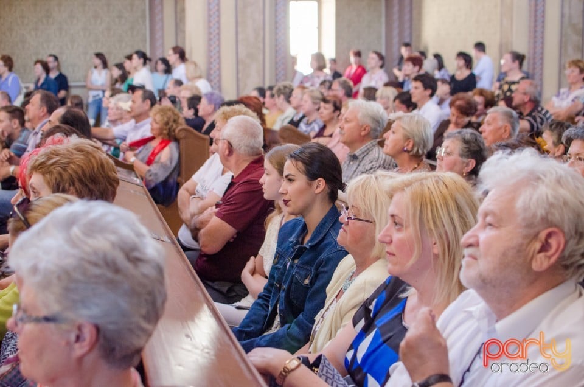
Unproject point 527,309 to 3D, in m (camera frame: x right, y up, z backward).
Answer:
(0.53, -0.26, -1.62)

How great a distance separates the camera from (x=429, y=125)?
15.5 feet

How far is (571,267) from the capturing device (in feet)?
5.34

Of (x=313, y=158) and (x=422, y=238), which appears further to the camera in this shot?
(x=313, y=158)

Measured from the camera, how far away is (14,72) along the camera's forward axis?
14414 millimetres

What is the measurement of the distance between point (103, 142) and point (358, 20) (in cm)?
929

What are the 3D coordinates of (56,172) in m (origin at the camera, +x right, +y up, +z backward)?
(-0.86, 0.08, -2.63)

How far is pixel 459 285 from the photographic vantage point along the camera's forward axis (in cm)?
202

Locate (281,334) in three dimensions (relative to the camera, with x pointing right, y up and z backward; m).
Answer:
(-0.04, -0.55, -2.84)

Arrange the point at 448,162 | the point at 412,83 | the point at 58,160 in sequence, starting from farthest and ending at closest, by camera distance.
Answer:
the point at 412,83 → the point at 448,162 → the point at 58,160

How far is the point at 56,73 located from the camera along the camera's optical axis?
13.5 metres

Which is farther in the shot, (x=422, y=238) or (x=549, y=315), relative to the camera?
(x=422, y=238)

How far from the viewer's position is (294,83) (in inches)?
431

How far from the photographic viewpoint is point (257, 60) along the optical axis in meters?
9.52

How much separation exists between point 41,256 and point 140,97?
20.2 ft

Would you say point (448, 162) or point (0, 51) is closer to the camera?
point (448, 162)

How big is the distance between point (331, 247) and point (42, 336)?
1717mm

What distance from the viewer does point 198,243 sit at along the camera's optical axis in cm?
458

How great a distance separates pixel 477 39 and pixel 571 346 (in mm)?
12391

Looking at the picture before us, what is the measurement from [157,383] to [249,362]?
0.83 feet

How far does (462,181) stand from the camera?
6.89 feet

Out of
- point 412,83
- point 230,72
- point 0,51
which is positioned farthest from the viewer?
point 0,51

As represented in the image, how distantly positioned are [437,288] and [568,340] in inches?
19.8
